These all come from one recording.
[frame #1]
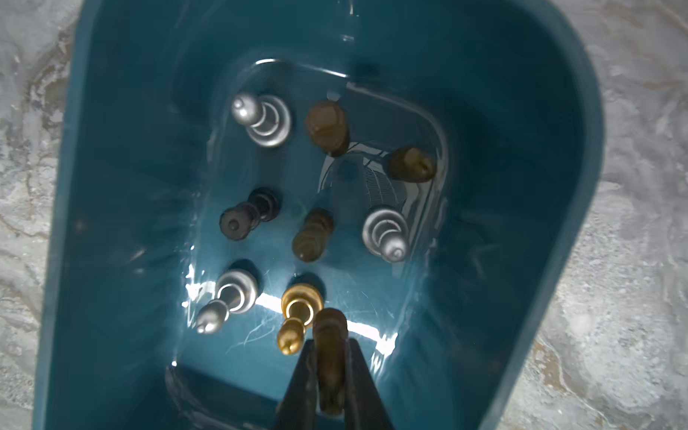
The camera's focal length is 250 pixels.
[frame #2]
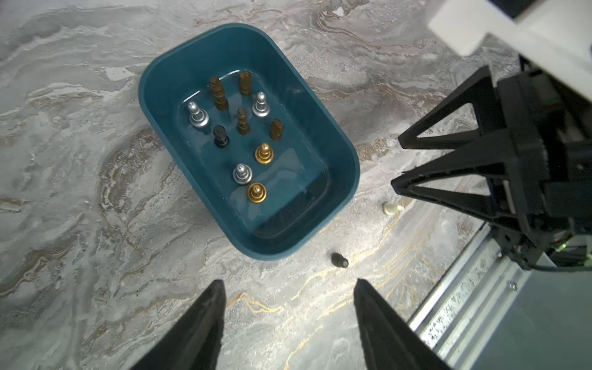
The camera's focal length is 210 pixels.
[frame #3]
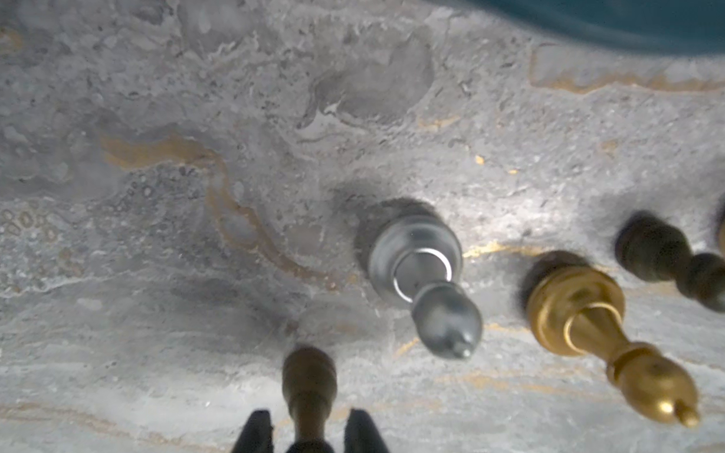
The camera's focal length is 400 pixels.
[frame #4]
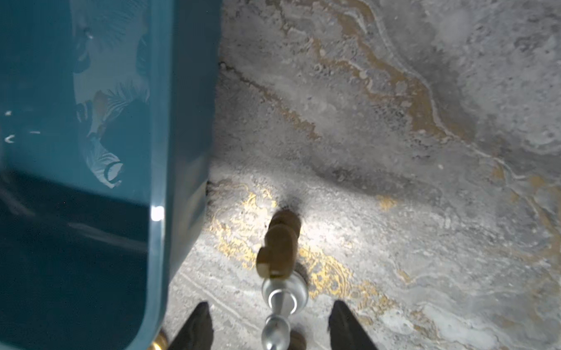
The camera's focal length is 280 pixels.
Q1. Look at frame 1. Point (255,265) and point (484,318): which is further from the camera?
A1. Point (255,265).

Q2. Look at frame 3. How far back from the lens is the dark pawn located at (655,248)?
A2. 11.4cm.

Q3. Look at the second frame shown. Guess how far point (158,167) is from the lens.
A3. 26.1cm.

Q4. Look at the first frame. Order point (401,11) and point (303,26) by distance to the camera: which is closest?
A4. Point (401,11).

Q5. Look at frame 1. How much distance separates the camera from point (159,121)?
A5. 10.6cm.

